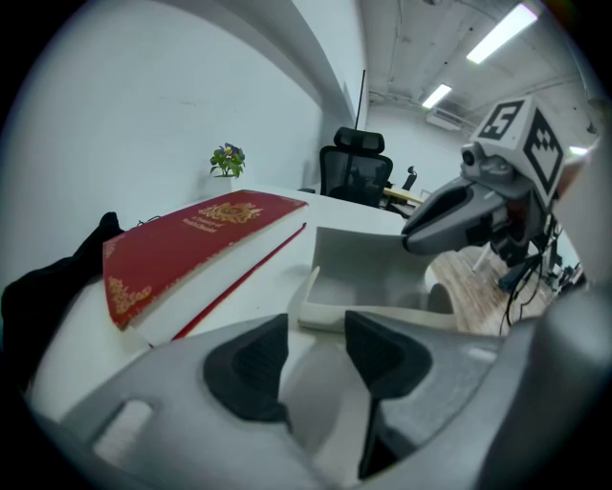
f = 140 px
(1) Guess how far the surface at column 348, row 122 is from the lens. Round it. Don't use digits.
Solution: One hundred fifty-five centimetres
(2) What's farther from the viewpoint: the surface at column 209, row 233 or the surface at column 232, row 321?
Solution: The surface at column 209, row 233
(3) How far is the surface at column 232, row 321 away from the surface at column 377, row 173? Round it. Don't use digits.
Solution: One hundred six centimetres
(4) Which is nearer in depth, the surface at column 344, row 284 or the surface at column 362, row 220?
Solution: The surface at column 344, row 284
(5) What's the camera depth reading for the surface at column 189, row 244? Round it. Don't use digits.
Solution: Eleven centimetres
